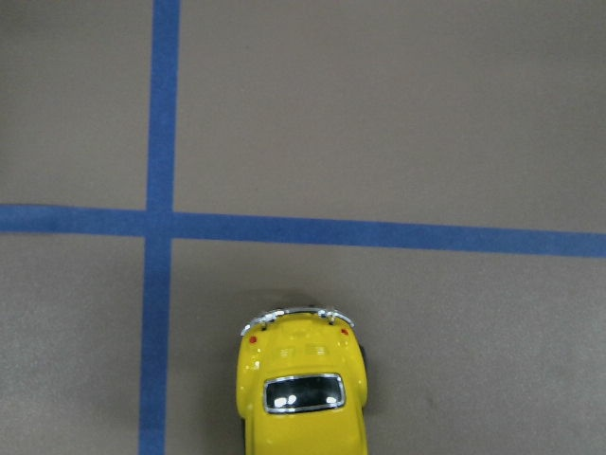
The point at <176, 149> farther than the point at <258, 441> by? No need to be exact. Tell me briefly.

It's 3 centimetres deeper.

How far does the camera sit from the point at <178, 388>? No need to be exact. Tell me briefly.

Roughly 17 centimetres.

Depth estimate for the point at <105, 25>, please. No need to be exact. Tell me briefly.

Roughly 17 centimetres.

How far is the point at <492, 294> from where the picture was taken? No need to be exact. Tell me briefly.

Somewhere near 18 centimetres.

how far is the point at <512, 89> from the point at <258, 441> in real life
No need to be exact. Tell me briefly.

Somewhere around 16 centimetres.

In this picture, how far from the camera is the point at <512, 89>? No need to be exact. Tell me briefly.

About 18 centimetres from the camera.

Depth to the point at <107, 270>, please. No need to be exact. Tell me briefly.

I'd say 17 centimetres.

